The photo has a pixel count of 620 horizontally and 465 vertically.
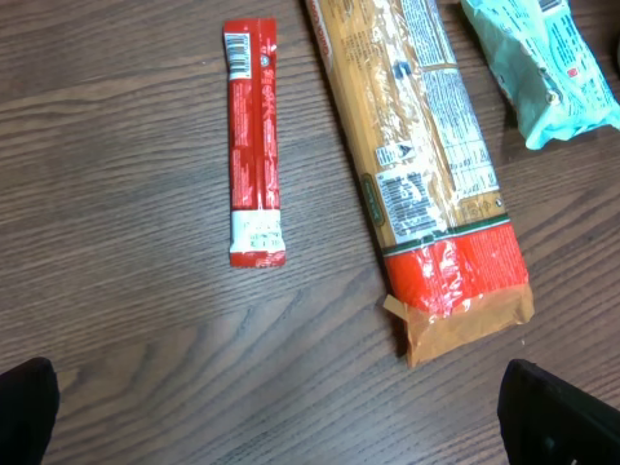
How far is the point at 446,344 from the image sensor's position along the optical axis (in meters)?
0.265

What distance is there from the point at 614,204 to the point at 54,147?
38.3 cm

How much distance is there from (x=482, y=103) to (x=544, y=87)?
3.9 cm

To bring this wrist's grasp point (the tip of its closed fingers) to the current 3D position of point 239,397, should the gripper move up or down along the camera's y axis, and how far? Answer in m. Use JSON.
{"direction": "down", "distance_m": 0.064}

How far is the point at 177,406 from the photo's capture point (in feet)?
0.774

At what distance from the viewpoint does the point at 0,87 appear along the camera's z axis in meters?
0.232

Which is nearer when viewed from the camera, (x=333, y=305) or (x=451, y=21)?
(x=333, y=305)

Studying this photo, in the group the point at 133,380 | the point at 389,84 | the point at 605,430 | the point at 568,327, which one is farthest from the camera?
the point at 568,327

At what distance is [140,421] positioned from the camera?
0.230 meters

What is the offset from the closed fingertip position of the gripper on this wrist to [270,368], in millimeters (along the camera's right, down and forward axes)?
(-15, 48, 157)

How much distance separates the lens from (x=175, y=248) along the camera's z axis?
245 millimetres

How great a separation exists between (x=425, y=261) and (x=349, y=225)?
0.052 metres

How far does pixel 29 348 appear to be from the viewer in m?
0.220

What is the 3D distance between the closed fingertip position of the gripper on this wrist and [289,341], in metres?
0.165

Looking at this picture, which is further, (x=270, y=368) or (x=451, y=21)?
(x=451, y=21)

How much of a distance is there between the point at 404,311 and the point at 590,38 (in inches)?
10.42

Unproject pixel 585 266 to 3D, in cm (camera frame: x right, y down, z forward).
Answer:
(19.4, 2.4, 31.2)

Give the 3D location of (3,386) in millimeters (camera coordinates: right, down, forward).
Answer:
(-57, 29, 73)

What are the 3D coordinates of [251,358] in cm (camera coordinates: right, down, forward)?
(-3.6, 7.6, 24.9)

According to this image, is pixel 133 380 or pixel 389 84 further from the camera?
pixel 389 84

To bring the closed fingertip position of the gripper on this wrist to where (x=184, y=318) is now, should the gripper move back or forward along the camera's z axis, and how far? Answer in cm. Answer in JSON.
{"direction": "forward", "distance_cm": 14.8}

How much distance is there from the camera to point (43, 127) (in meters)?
0.235

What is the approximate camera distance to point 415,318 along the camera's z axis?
253 mm

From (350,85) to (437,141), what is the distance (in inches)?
2.44

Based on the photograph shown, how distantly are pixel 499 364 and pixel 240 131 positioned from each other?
0.226 m

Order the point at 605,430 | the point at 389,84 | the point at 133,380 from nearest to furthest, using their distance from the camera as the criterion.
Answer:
the point at 605,430 → the point at 133,380 → the point at 389,84

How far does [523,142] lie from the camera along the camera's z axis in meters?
0.312
